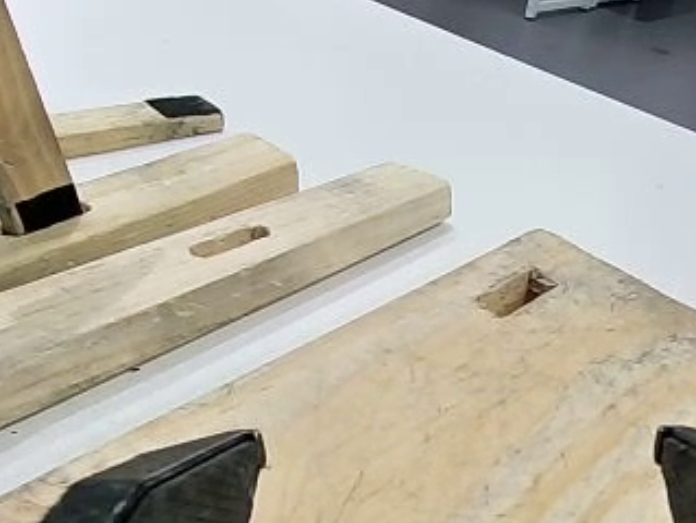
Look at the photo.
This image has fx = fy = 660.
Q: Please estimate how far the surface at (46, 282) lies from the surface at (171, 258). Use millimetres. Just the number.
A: 38
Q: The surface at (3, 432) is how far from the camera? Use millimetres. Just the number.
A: 208
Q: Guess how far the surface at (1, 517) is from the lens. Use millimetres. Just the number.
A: 153
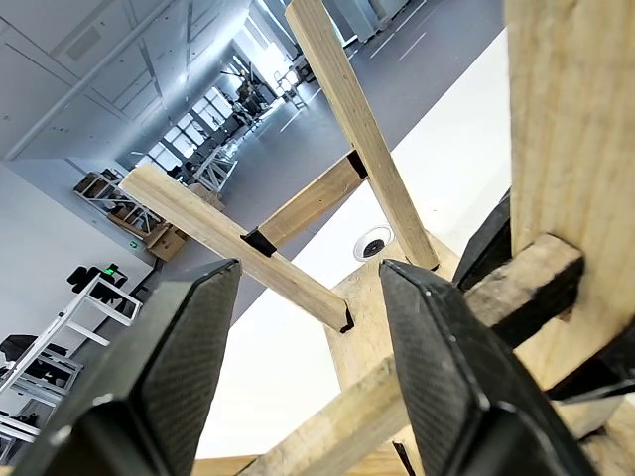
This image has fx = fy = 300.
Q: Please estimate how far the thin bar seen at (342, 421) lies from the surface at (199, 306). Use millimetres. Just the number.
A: 52
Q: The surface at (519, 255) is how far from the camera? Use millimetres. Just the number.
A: 79
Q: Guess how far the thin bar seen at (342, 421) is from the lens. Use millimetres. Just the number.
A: 86
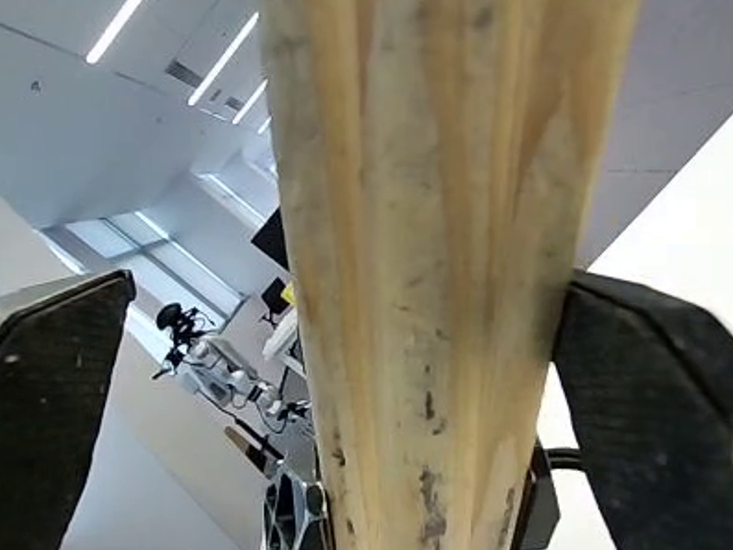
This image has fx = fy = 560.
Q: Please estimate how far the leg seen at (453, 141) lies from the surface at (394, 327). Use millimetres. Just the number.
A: 29
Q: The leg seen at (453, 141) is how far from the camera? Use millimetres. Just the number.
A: 70
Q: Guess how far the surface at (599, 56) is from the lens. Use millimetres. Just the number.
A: 69
